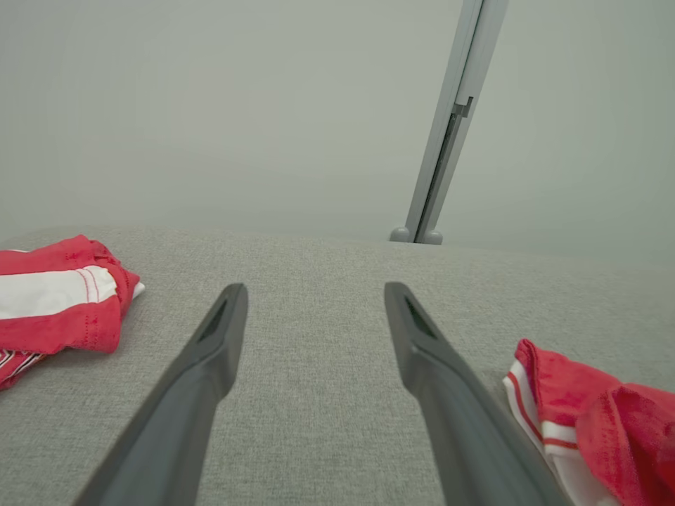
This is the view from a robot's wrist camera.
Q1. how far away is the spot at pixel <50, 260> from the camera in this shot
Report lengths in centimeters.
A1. About 23.2cm.

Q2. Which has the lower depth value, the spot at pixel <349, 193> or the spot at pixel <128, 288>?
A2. The spot at pixel <128, 288>.

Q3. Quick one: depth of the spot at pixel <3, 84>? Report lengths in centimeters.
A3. About 55.6cm.

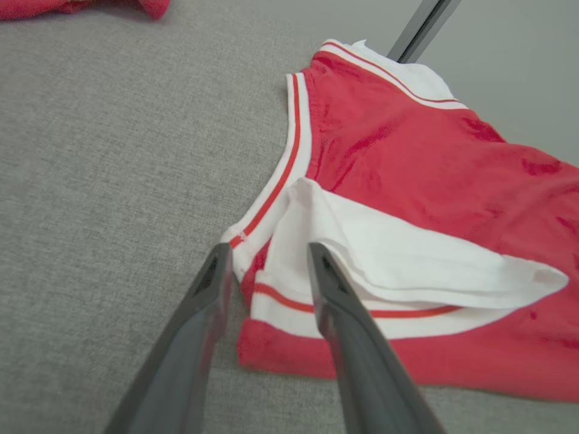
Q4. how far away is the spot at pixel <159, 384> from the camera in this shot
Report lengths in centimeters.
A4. About 5.9cm.

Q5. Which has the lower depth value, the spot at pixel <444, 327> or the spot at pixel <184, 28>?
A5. The spot at pixel <444, 327>.

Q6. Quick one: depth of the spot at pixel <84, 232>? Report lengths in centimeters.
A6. About 11.4cm.

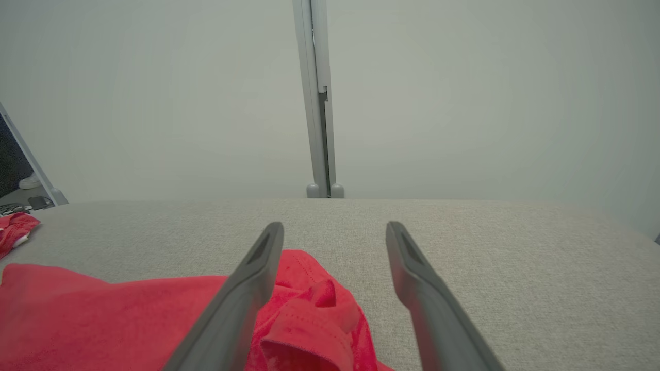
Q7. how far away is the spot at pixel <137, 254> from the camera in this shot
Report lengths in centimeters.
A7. About 31.4cm.

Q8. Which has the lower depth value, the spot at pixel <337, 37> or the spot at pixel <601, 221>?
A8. The spot at pixel <601, 221>.

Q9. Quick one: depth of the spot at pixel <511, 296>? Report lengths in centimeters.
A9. About 23.1cm.

